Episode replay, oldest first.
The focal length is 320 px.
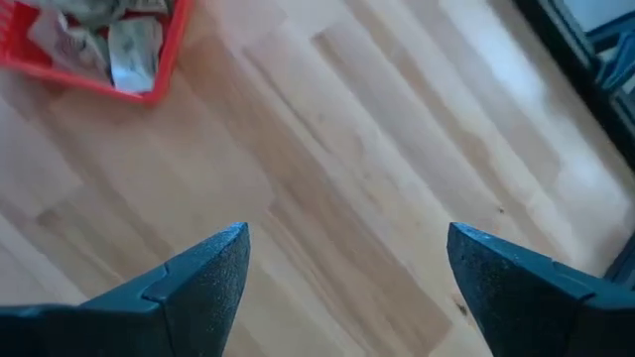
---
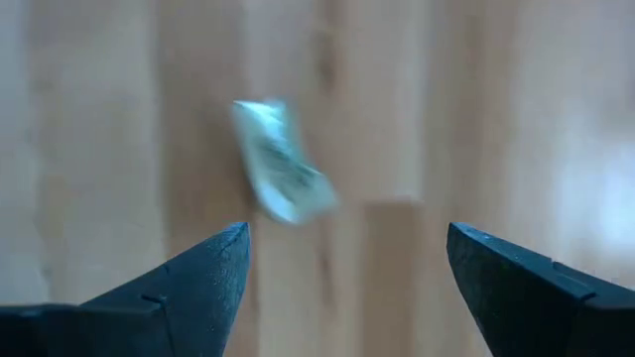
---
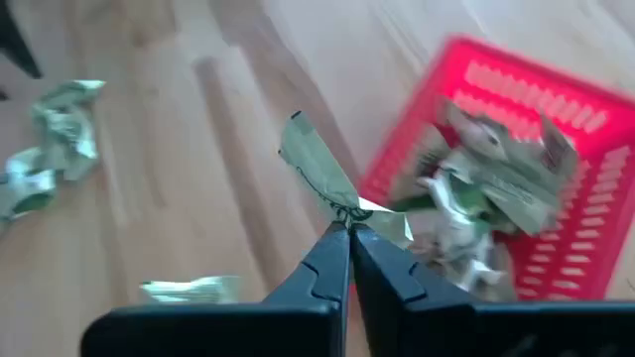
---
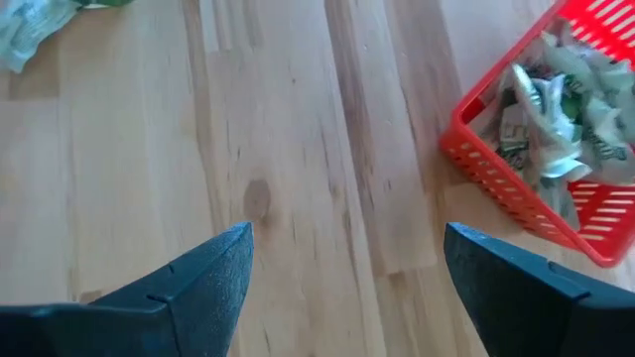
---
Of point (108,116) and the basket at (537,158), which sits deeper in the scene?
point (108,116)
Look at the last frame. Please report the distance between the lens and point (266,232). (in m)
0.20
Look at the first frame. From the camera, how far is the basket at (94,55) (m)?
0.19
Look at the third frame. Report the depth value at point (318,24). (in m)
0.27
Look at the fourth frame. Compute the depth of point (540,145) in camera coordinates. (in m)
0.18
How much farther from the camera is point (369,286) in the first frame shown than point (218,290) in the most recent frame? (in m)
0.16
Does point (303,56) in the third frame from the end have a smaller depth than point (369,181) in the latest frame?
Yes.
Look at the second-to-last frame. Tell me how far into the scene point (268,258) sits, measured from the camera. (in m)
0.21
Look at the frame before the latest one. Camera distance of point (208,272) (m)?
0.21
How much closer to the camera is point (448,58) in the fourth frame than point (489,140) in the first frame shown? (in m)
0.04
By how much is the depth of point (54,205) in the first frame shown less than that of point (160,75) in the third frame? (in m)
0.08
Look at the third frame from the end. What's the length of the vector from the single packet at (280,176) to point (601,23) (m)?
0.20
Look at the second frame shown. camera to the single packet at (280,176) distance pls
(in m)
0.16
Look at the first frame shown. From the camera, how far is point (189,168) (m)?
0.21
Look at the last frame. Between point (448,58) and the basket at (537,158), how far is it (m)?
0.10
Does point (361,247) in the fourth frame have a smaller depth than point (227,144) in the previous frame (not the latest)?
Yes.
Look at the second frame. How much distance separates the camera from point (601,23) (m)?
0.18
